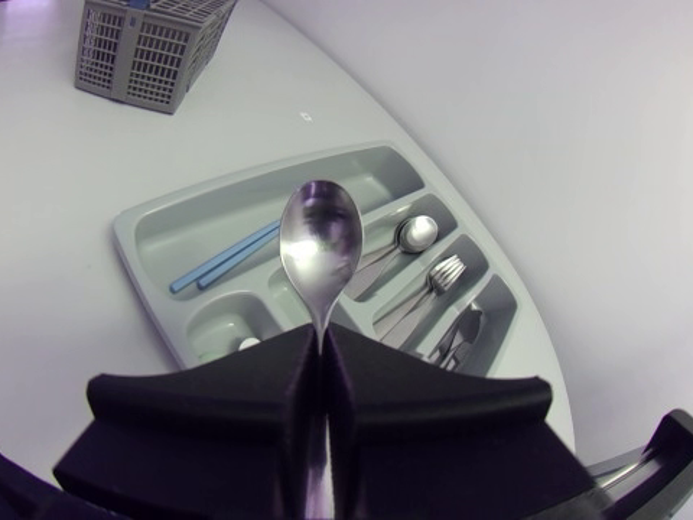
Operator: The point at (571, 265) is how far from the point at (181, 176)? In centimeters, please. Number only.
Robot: 64.1
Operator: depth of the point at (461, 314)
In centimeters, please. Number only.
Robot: 38.3
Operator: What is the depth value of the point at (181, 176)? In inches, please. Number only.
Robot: 10.8
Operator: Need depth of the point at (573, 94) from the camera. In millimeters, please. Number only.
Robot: 416
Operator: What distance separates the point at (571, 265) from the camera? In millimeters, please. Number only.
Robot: 521
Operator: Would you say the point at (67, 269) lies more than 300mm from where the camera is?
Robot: no
